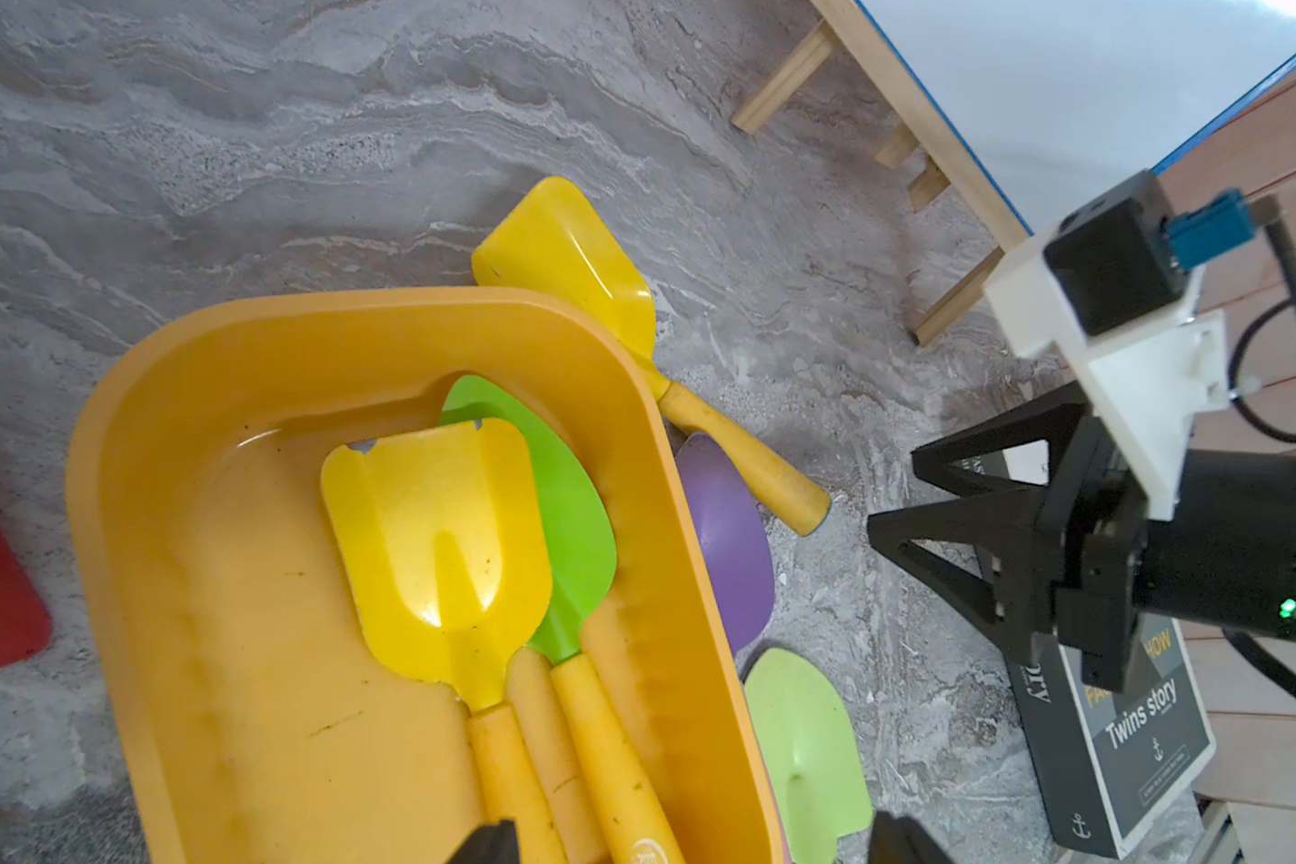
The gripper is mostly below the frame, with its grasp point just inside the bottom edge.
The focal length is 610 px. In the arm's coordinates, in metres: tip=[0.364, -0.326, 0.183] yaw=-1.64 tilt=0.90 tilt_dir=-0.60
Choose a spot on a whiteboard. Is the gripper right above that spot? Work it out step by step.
Whiteboard: at (1082, 50)
Spot straight below the gripper: (468, 751)
Error right in the image ≈ 0.241 m
Error up in the image ≈ 0.309 m
Image right, in the arm's axes = (cos(yaw), sin(yaw)) = (cos(-1.64), sin(-1.64)) = (-0.069, -0.998)
Image up, in the arm's axes = (-sin(yaw), cos(yaw)) = (0.998, -0.069)
Move = error right × image right + error up × image up = 0.241 × (-0.069, -0.998) + 0.309 × (0.998, -0.069) = (0.292, -0.262) m
Target = tip + move = (0.364, -0.326) + (0.292, -0.262) = (0.656, -0.588) m
Distance to move = √(0.292² + (-0.262)²) = 0.392 m
Lined up (within 0.02 m)? 0.392 ≥ 0.02, so no
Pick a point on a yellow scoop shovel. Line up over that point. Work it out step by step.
Yellow scoop shovel: at (549, 251)
Spot straight below the gripper: (468, 751)
Error right in the image ≈ 0.013 m
Error up in the image ≈ 0.190 m
Image right, in the arm's axes = (cos(yaw), sin(yaw)) = (cos(-1.64), sin(-1.64)) = (-0.069, -0.998)
Image up, in the arm's axes = (-sin(yaw), cos(yaw)) = (0.998, -0.069)
Move = error right × image right + error up × image up = 0.013 × (-0.069, -0.998) + 0.190 × (0.998, -0.069) = (0.189, -0.026) m
Target = tip + move = (0.364, -0.326) + (0.189, -0.026) = (0.553, -0.352) m
Distance to move = √(0.189² + (-0.026)²) = 0.191 m
Already lined up (within 0.02 m)? 0.191 ≥ 0.02, so no
